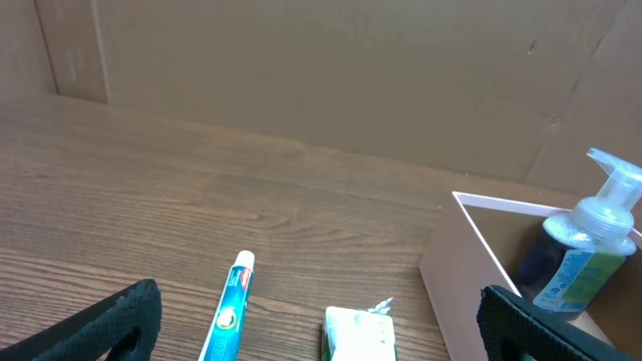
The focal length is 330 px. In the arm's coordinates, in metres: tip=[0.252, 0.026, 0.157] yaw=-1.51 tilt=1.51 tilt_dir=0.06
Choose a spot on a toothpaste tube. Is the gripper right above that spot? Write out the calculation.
Toothpaste tube: pixel (235, 306)
Going straight down, the gripper lands: below the picture
Error right in the picture ≈ -0.042 m
Error up in the picture ≈ 0.113 m
Picture right, in the arm's axes = (cos(yaw), sin(yaw)) = (cos(-1.51), sin(-1.51)) = (0.061, -0.998)
Picture up, in the arm's axes = (-sin(yaw), cos(yaw)) = (0.998, 0.061)
Move = error right · picture right + error up · picture up = -0.042 · (0.061, -0.998) + 0.113 · (0.998, 0.061) = (0.110, 0.049) m
Goal = tip + move = (0.252, 0.026) + (0.110, 0.049) = (0.362, 0.075) m
Length of the move = √(0.110² + 0.049²) = 0.120 m
Lined up (within 0.02 m)? 0.120 ≥ 0.02, so no
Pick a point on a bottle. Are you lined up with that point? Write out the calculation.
Bottle: pixel (583, 247)
Going straight down, the gripper lands: below the picture
Error right in the picture ≈ 0.251 m
Error up in the picture ≈ 0.158 m
Picture right, in the arm's axes = (cos(yaw), sin(yaw)) = (cos(-1.51), sin(-1.51)) = (0.061, -0.998)
Picture up, in the arm's axes = (-sin(yaw), cos(yaw)) = (0.998, 0.061)
Move = error right · picture right + error up · picture up = 0.251 · (0.061, -0.998) + 0.158 · (0.998, 0.061) = (0.173, -0.241) m
Goal = tip + move = (0.252, 0.026) + (0.173, -0.241) = (0.425, -0.215) m
Length of the move = √(0.173² + (-0.241)²) = 0.297 m
Lined up (within 0.02 m)? 0.297 ≥ 0.02, so no
